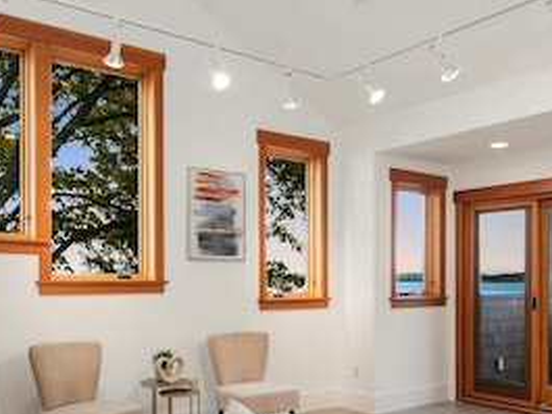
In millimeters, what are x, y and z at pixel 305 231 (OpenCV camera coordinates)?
(281, 276, 6210)

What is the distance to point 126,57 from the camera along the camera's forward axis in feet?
16.0

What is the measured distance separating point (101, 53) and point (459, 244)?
13.5 ft

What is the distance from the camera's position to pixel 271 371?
5567 millimetres

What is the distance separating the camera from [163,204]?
493 centimetres

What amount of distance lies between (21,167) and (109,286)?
1.05 m

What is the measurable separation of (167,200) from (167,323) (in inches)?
39.1

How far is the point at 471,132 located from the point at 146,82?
2679 millimetres

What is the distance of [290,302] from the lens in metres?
5.76

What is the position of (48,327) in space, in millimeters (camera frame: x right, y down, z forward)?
(-1626, 868, 4224)

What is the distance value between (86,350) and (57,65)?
2.14 metres

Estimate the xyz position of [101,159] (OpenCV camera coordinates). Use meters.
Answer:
(-1.38, -0.36, 4.84)

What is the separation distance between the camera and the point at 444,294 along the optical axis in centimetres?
661

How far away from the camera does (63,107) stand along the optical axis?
4.70 m

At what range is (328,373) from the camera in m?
6.01

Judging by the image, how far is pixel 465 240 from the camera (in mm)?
6641

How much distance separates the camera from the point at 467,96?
5.25 metres

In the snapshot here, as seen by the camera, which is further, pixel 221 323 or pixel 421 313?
pixel 421 313

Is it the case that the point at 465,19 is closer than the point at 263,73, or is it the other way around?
the point at 465,19

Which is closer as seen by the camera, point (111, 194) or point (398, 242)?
point (111, 194)

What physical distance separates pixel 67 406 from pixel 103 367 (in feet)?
1.87
